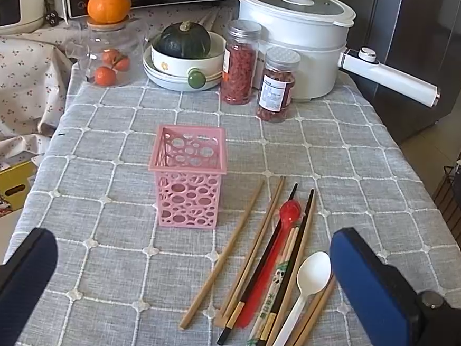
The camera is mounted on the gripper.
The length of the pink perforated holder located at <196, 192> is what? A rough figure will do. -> 5 inches or so.
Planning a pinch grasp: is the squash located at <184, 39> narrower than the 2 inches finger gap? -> no
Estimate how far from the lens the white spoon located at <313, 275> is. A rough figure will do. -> Approximately 12 inches.
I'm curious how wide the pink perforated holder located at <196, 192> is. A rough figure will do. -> Approximately 3 inches.
